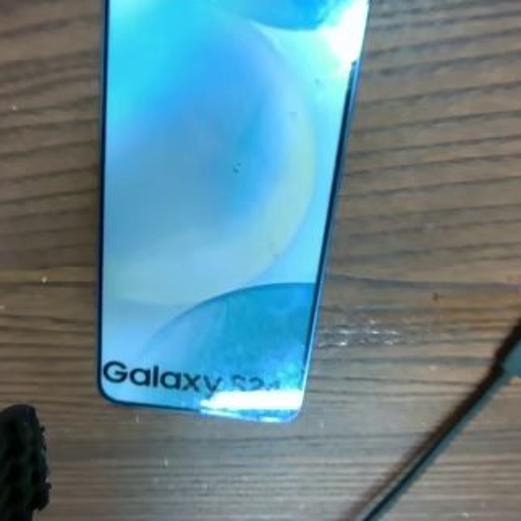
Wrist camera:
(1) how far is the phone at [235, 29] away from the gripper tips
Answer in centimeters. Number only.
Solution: 11.5
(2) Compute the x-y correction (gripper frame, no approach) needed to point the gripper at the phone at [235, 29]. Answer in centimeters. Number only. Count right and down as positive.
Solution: (-1.8, -6.2)
